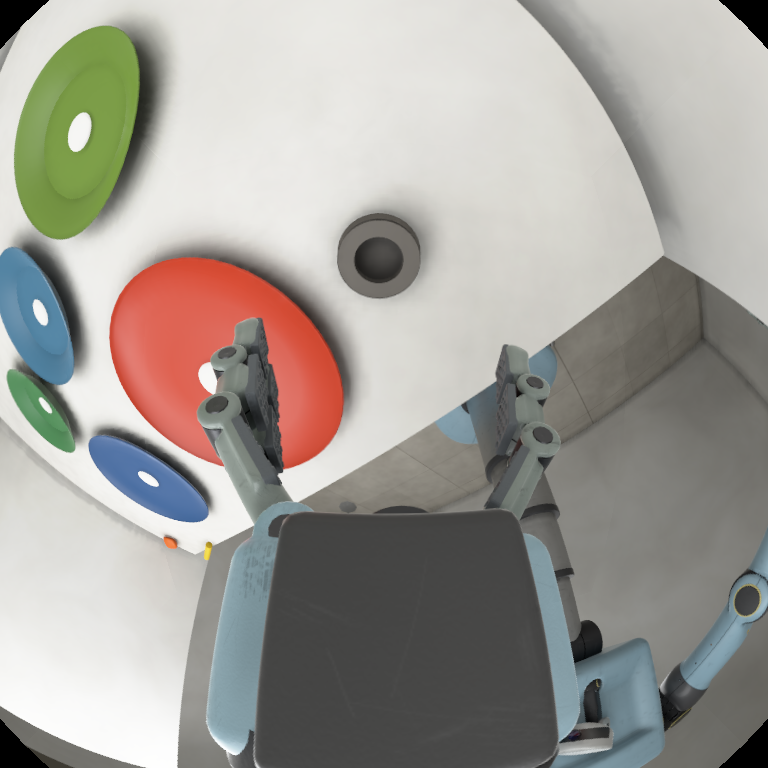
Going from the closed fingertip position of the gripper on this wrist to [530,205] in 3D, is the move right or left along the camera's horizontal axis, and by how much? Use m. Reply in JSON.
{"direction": "right", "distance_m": 0.135}

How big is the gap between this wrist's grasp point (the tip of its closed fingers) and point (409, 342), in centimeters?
18.4

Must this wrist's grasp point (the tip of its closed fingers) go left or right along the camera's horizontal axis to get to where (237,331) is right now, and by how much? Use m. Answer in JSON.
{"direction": "left", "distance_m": 0.064}

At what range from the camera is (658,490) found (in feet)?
3.229

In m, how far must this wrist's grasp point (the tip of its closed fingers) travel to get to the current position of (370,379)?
0.212

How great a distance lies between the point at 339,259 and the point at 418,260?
0.066m

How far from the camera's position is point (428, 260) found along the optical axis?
0.268 meters

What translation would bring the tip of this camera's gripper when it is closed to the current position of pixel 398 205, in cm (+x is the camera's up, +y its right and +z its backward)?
(14.3, 1.2, -9.0)

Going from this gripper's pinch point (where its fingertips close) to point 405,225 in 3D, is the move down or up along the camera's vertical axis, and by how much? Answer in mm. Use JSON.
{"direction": "up", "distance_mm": 122}

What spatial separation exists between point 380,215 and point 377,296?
0.236 feet

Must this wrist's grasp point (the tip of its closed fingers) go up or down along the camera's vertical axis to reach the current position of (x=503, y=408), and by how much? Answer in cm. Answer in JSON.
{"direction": "down", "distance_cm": 2.2}

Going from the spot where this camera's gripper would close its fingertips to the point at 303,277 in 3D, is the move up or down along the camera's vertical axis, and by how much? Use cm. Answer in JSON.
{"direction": "up", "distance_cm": 9.0}

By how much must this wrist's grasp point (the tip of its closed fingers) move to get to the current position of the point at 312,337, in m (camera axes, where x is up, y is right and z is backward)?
(0.034, -0.072, -0.153)

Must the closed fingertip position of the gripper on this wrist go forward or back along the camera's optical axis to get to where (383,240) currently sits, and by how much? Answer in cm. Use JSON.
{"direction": "forward", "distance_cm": 10.6}

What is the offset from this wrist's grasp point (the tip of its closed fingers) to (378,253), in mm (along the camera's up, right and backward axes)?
(105, -6, -114)

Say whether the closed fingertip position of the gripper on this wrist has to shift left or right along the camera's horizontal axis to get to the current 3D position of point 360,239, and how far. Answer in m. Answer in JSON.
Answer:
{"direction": "left", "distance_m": 0.020}

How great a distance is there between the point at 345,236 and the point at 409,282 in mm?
67

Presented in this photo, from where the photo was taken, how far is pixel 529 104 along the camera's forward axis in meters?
0.166

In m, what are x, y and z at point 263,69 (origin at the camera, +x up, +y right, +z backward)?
(0.265, -0.102, -0.146)

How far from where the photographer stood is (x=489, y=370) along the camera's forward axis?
349 millimetres
